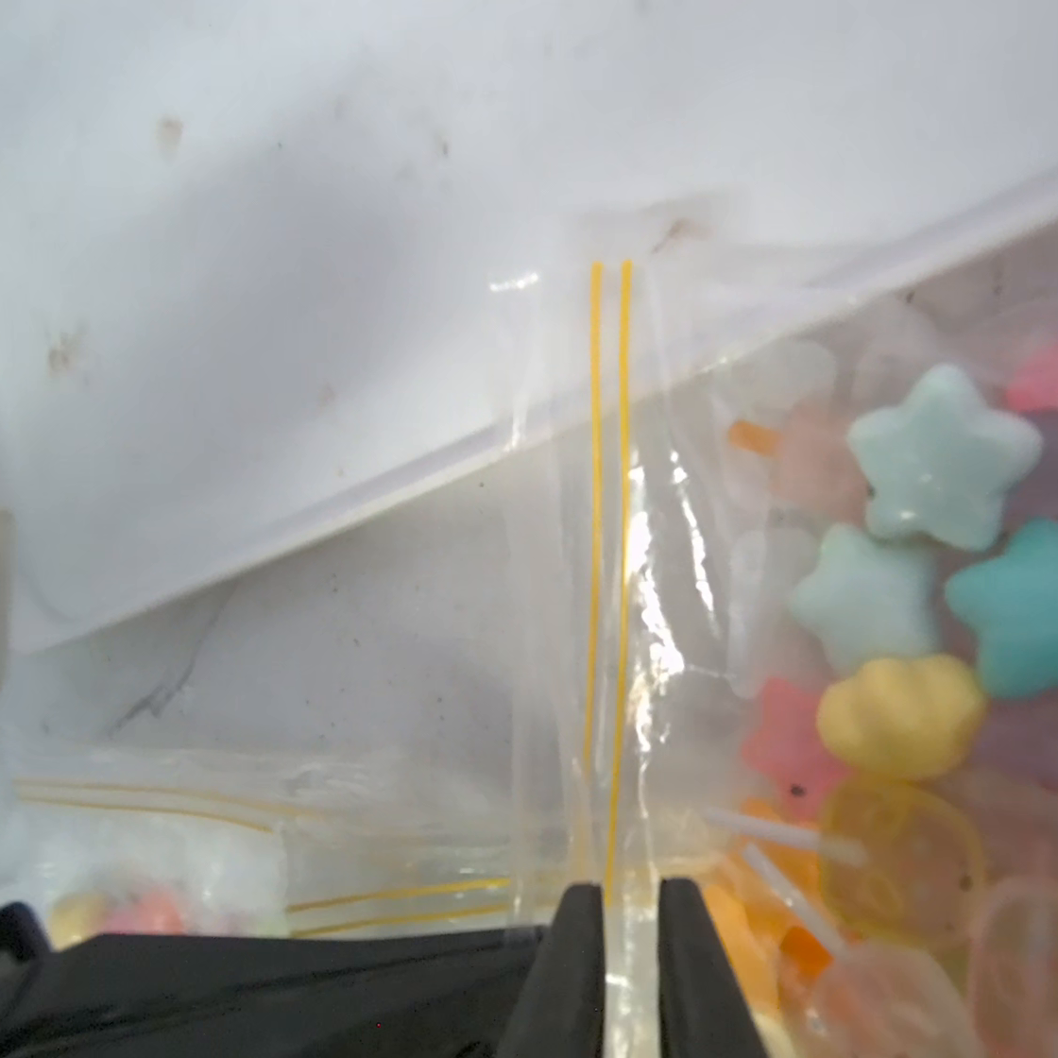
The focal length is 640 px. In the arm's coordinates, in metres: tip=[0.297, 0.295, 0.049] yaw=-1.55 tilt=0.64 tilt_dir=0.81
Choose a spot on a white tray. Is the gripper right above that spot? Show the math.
White tray: pixel (233, 198)
Spot straight below the gripper: (689, 848)
Offset right in the image ≈ -0.134 m
Offset up in the image ≈ 0.138 m
Image right, in the arm's axes = (cos(yaw), sin(yaw)) = (cos(-1.55), sin(-1.55)) = (0.021, -1.000)
Image up, in the arm's axes = (-sin(yaw), cos(yaw)) = (1.000, 0.021)
Move = offset right × image right + offset up × image up = -0.134 × (0.021, -1.000) + 0.138 × (1.000, 0.021) = (0.135, 0.137) m
Goal = tip + move = (0.297, 0.295) + (0.135, 0.137) = (0.432, 0.432) m
Length of the move = √(0.135² + 0.137²) = 0.192 m
Lined up (within 0.02 m)? 0.192 ≥ 0.02, so no
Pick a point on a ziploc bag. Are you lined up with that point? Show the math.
Ziploc bag: pixel (1040, 620)
Spot straight below the gripper: (689, 848)
Offset right in the image ≈ 0.053 m
Offset up in the image ≈ 0.043 m
Image right, in the arm's axes = (cos(yaw), sin(yaw)) = (cos(-1.55), sin(-1.55)) = (0.021, -1.000)
Image up, in the arm's axes = (-sin(yaw), cos(yaw)) = (1.000, 0.021)
Move = offset right × image right + offset up × image up = 0.053 × (0.021, -1.000) + 0.043 × (1.000, 0.021) = (0.044, -0.052) m
Goal = tip + move = (0.297, 0.295) + (0.044, -0.052) = (0.341, 0.243) m
Length of the move = √(0.044² + (-0.052)²) = 0.068 m
Lined up (within 0.02 m)? 0.068 ≥ 0.02, so no
